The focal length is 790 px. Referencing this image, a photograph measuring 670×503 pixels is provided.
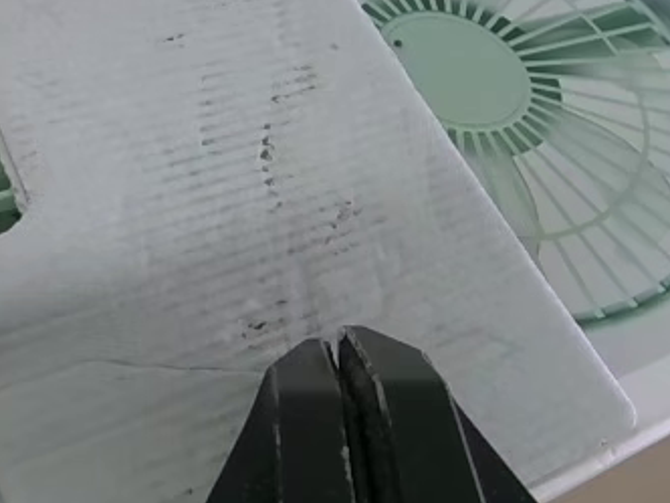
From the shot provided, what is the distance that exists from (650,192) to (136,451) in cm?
10.2

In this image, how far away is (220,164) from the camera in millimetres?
120

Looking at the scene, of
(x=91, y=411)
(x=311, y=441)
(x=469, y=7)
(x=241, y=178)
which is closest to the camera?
(x=311, y=441)

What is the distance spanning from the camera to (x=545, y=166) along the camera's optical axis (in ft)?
0.474

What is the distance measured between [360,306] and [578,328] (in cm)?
3.4

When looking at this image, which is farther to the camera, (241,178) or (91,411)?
(241,178)

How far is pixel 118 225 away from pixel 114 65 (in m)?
0.030

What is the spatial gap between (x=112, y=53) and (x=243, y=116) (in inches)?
0.92

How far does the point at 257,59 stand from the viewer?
133 millimetres

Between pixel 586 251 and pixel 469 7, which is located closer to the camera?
pixel 586 251

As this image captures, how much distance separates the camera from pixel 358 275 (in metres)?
0.117

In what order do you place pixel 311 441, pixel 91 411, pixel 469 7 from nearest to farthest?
pixel 311 441
pixel 91 411
pixel 469 7

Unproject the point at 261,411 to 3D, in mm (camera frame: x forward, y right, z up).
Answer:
(84, -8, -17)

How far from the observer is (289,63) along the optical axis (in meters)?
0.135

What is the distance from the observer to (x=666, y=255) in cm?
14.0

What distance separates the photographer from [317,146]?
5.00 inches

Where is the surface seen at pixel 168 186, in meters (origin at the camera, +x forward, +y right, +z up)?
(0.116, -0.024, 0.009)

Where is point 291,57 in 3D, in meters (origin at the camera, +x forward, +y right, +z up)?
(0.135, -0.007, 0.032)

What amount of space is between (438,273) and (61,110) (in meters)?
0.062

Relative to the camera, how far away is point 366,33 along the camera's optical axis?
0.467ft

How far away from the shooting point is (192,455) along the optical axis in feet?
0.318

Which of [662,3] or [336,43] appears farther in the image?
[662,3]
